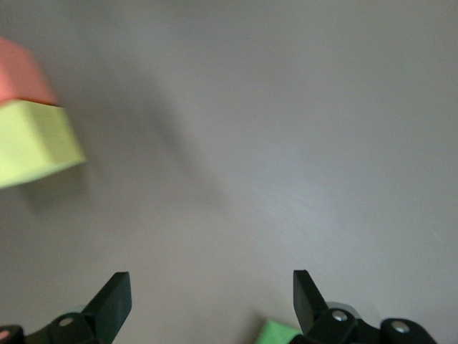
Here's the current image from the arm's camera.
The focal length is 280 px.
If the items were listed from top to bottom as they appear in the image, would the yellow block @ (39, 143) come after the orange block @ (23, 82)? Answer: yes
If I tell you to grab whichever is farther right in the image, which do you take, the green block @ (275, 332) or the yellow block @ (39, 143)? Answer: the green block
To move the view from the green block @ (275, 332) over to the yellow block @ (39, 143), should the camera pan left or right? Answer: left
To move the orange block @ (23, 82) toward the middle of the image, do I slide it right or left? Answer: right
